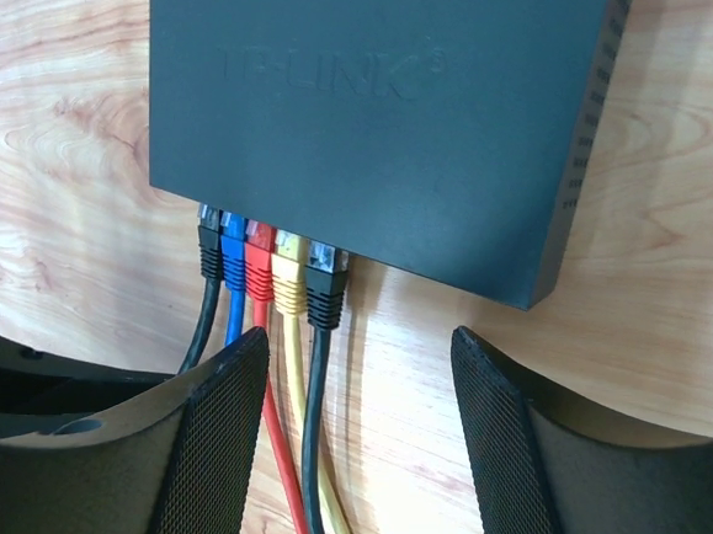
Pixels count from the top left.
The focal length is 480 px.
Q1. What's the depth to pixel <225, 228> in centimetres? No need to be exact.
A1. 18 cm

Q2. I'd like the distance from the camera to pixel <406, 222>. Report lengths in centimetres. No need to be exact.
A2. 13 cm

Q3. Give the depth of pixel <680, 425> relative to the camera. Report lengths in centimetres. No need to be exact.
A3. 12 cm

